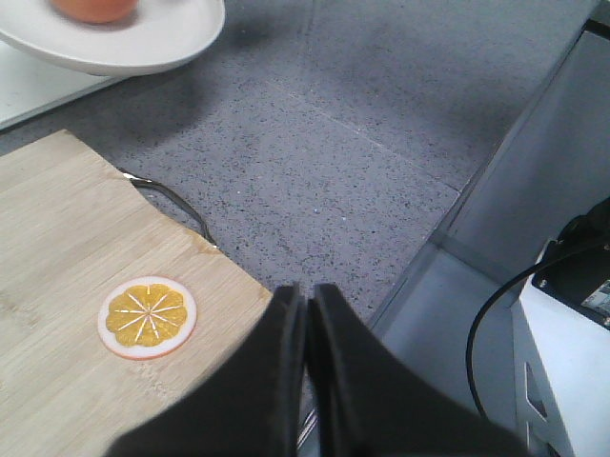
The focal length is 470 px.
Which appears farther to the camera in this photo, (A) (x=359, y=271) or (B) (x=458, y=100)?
(B) (x=458, y=100)

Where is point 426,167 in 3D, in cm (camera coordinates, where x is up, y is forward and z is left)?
(4.0, 46.0, -11.9)

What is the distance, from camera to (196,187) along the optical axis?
0.397 meters

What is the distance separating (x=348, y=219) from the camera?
398mm

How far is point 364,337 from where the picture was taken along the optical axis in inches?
3.63

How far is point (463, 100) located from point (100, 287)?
44.0 centimetres

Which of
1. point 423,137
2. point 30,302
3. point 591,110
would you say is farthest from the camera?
point 591,110

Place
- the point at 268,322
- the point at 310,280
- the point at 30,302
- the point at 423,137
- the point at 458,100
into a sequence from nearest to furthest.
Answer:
the point at 268,322, the point at 30,302, the point at 310,280, the point at 423,137, the point at 458,100

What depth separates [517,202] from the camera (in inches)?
47.16

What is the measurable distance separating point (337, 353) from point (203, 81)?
0.461m

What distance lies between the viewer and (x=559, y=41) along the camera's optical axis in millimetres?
695

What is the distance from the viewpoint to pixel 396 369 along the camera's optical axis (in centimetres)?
7.9

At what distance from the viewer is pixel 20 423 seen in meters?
0.247

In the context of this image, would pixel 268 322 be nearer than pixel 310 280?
Yes

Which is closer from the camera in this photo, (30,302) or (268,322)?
(268,322)

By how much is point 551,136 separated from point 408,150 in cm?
72.7

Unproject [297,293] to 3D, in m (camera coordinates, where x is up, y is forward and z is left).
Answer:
(-0.022, 0.117, 0.002)

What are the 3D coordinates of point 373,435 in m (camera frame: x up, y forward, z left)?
(-0.029, 0.060, -0.009)

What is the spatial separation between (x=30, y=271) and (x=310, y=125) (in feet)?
0.924

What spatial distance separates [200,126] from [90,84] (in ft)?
0.365

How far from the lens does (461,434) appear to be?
6.1 centimetres

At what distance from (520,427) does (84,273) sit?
0.487 meters

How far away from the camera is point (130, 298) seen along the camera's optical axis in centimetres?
29.8
